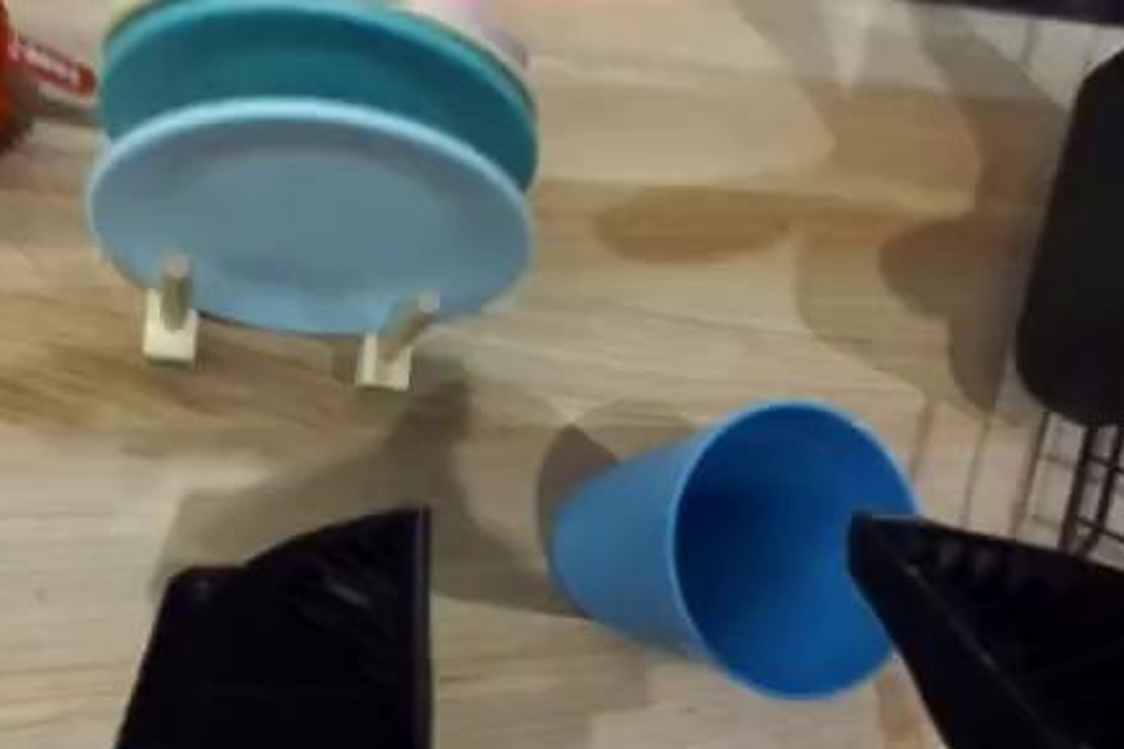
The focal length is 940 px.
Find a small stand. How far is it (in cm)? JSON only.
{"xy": [171, 317], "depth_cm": 27.2}
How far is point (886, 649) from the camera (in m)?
0.237
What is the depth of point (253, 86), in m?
0.204
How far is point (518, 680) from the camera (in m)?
0.321
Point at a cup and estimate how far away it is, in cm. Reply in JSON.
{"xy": [747, 546], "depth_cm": 29.6}
